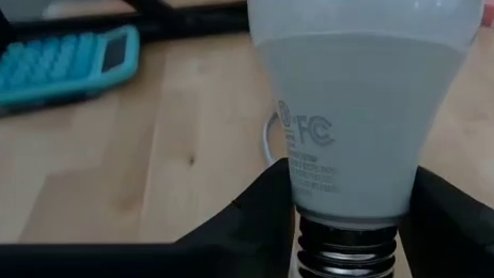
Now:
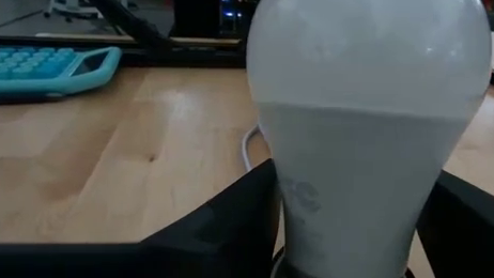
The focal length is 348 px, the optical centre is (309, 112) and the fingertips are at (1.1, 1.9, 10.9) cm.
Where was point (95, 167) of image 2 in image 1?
[147, 175]
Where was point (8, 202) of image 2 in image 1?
[88, 219]
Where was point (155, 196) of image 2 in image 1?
[203, 203]
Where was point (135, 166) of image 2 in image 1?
[179, 170]
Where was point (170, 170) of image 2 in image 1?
[209, 173]
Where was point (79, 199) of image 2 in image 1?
[142, 213]
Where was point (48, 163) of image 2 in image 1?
[108, 173]
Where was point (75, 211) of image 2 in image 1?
[142, 227]
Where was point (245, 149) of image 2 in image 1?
[266, 141]
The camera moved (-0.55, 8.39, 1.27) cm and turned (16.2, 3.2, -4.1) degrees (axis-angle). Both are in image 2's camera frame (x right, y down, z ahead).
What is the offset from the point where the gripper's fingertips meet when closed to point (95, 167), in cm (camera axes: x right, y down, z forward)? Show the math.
Match in image 1: (147, 175)
Lens distortion: small
Corrected for the turn = (147, 175) rotated by (-16.2, -3.2, 4.1) degrees = (97, 274)
Disparity in y = 274 − 167 = 107 px
Pixels from centre = 274 − 112 = 162 px
Depth = (focal length × move down − pixels from centre × move ahead) / disparity = (348 × 8.39 − 162 × 1.27) / 107 = (2919.72 − 205.74) / 107 = 2713.98 / 107 = 25.4 cm
Right of the camera ≈ -15.9 cm
Down from the camera ≈ 4.0 cm
Offset = (right, down, depth) − fingertips = (-15.9, 4.0, 25.4) − (1.1, 1.9, 10.9) = (-17.0, 2.1, 14.5) cm
Would closing now pinch that exact spot? no
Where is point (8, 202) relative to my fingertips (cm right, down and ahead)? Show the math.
Match in image 1: (88, 219)
Lens distortion: small
Corrected for the turn = (88, 219) rotated by (-16.2, -3.2, 4.1) degrees = (13, 327)
Disparity in y = 327 − 202 = 125 px
Pixels from centre = 327 − 112 = 215 px
Depth = (focal length × move down − pixels from centre × move ahead) / disparity = (348 × 8.39 − 215 × 1.27) / 125 = (2919.72 − 273.05) / 125 = 2646.67 / 125 = 21.2 cm
Right of the camera ≈ -18.7 cm
Down from the camera ≈ 5.6 cm
Offset = (right, down, depth) − fingertips = (-18.7, 5.6, 21.2) − (1.1, 1.9, 10.9) = (-19.8, 3.7, 10.3) cm
Would closing now pinch that exact spot? no
